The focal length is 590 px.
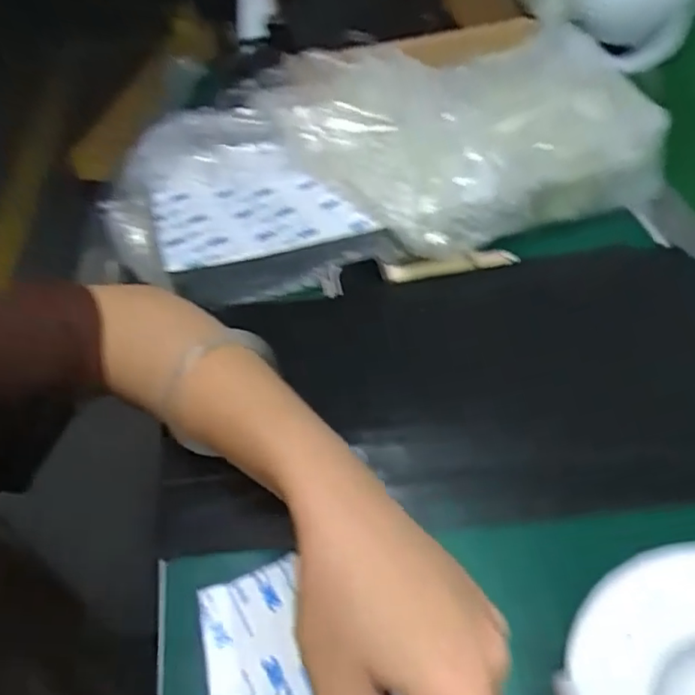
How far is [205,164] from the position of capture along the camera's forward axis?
16.07 inches

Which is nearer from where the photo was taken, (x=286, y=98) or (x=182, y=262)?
(x=182, y=262)

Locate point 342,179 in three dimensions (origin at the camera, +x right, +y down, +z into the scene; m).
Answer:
(-0.003, -0.115, 0.402)

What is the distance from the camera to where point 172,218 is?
39.5 centimetres

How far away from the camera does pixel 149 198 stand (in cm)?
40.5

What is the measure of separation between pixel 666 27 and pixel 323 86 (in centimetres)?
37.1

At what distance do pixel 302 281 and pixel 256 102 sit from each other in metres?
0.14

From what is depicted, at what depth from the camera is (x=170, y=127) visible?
432mm

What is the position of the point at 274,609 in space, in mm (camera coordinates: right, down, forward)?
(-34, 121, 270)

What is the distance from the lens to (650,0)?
52.7 centimetres

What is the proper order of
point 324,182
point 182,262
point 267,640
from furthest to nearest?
point 324,182, point 182,262, point 267,640

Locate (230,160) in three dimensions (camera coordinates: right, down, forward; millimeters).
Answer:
(-84, -134, 420)

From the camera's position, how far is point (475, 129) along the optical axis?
409mm

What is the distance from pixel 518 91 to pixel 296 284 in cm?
21.5

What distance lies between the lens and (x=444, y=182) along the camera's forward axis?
389 mm

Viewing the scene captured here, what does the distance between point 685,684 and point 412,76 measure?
38.0cm

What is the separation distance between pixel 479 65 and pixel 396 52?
6.5 centimetres

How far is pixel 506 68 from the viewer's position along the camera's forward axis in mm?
441

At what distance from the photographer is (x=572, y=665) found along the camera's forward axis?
173mm

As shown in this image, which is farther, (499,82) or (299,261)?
(499,82)

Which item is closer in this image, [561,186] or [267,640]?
[267,640]

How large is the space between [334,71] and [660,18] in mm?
350

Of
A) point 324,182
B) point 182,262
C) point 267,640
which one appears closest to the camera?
point 267,640
